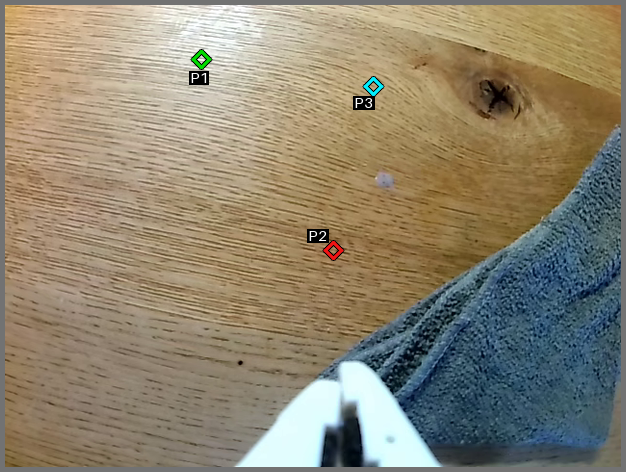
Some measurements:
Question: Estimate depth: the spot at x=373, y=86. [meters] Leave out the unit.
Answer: 0.160

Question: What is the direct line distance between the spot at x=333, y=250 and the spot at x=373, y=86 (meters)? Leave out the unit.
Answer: 0.065

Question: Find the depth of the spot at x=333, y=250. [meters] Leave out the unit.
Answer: 0.145

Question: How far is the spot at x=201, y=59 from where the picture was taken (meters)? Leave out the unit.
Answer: 0.157

